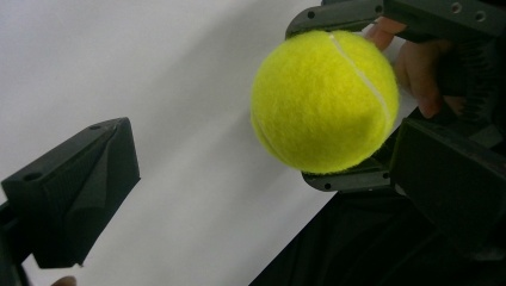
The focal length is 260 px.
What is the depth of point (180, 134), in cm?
17.9
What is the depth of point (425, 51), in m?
0.166
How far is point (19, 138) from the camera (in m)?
0.151
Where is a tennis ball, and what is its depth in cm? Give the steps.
Location: (326, 92)
Opposite edges: (251, 102), (397, 102)
Apparent span = 397 − 251 = 146 px
Physical span ≈ 6.3 cm
Depth = focal length × physical span / apparent span = 260 × 6.3 / 146 = 11.2 cm
